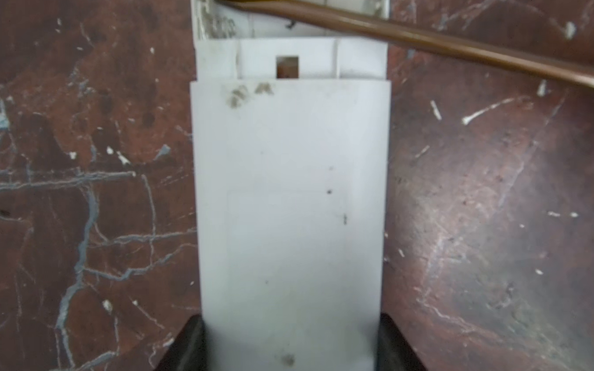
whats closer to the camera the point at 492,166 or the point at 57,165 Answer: The point at 492,166.
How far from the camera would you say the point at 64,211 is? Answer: 114 mm.
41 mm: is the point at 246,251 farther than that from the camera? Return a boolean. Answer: True
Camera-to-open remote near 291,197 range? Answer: 78 mm.
